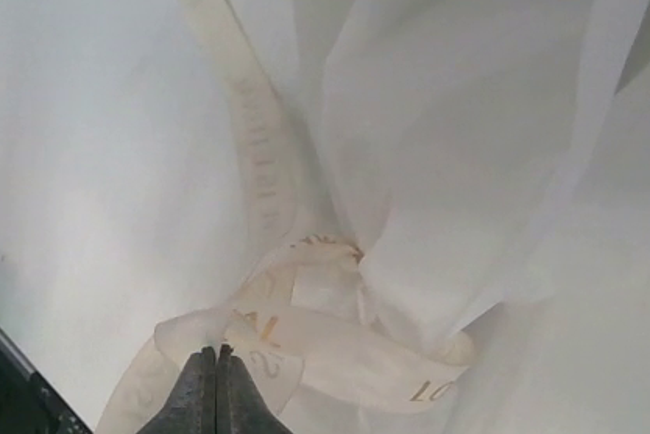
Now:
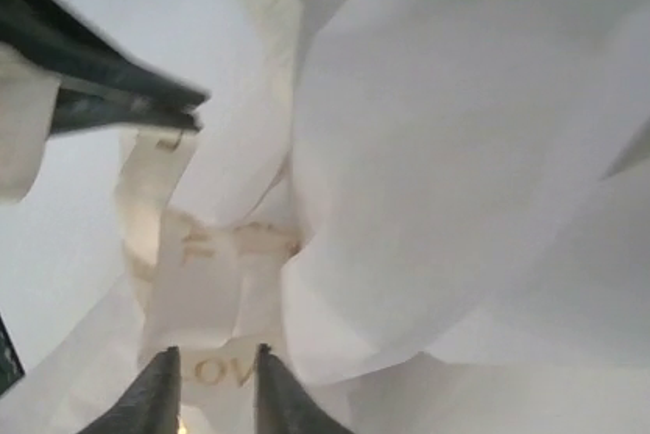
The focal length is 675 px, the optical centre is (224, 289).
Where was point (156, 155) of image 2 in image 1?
moved
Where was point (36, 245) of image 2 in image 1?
[105, 354]
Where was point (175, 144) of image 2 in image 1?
moved
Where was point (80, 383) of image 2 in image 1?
out of view
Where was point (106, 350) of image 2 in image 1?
hidden
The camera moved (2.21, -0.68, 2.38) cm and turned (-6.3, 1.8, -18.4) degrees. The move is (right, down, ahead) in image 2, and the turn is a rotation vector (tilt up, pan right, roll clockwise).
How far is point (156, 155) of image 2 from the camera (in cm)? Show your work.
In image 1: it moved, so can't triangulate
Estimated depth ~ 19.6 cm
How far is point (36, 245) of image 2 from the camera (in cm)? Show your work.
In image 1: (105, 354)
Lens distortion: small
Corrected for the turn = (105, 354) rotated by (6.3, -1.8, 18.4) degrees = (81, 237)
Parallax in x = 81 - 36 = 45 px
Pixels from centre = 81 - 224 = -143 px
Depth = (focal length * move right - pixels from centre * move ahead) / parallax = (675 * 2.21 - (-143) * 2.38) / 45 = (1491.75 - (-340.34)) / 45 = 1832.09 / 45 = 40.7 cm
